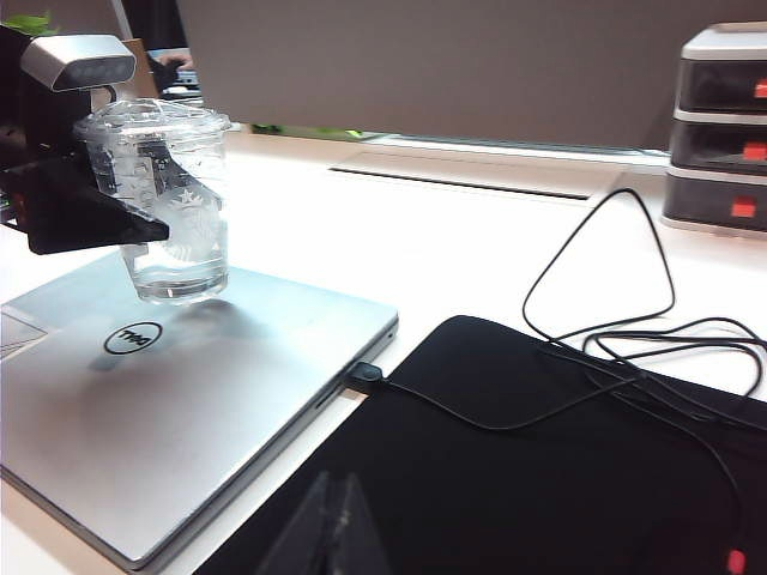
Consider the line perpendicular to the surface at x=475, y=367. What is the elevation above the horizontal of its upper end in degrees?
89 degrees

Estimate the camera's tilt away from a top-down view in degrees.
60 degrees

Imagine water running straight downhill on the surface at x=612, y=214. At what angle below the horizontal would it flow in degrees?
0 degrees

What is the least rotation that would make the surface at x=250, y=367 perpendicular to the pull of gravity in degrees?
1 degree

